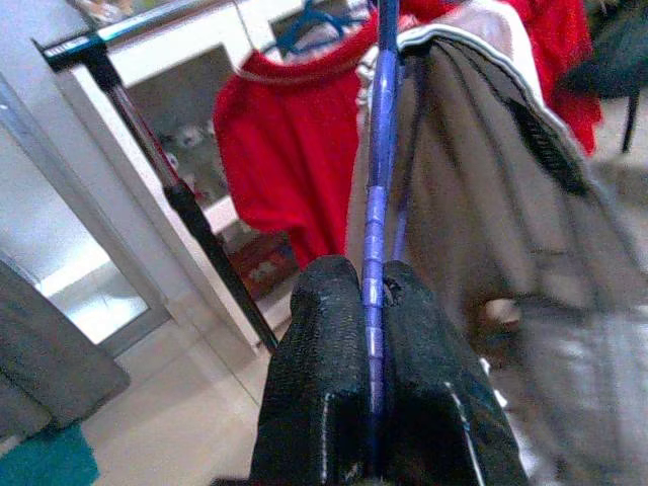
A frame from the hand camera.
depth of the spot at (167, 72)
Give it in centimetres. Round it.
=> ~79 cm
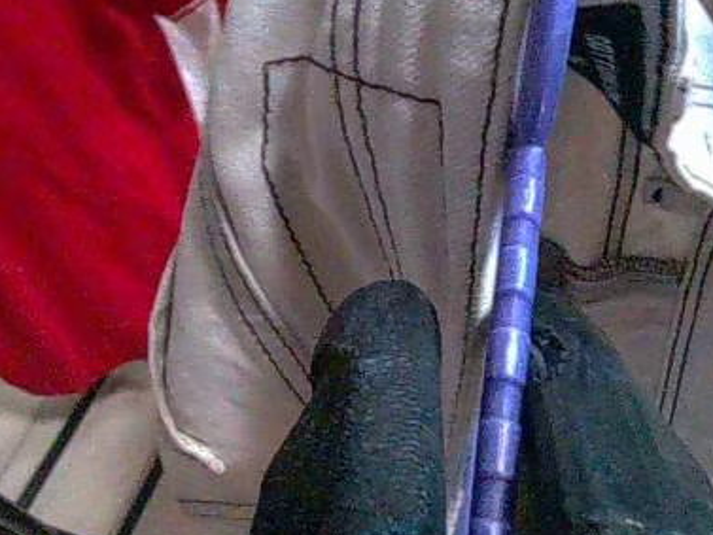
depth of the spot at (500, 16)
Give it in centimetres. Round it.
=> ~10 cm
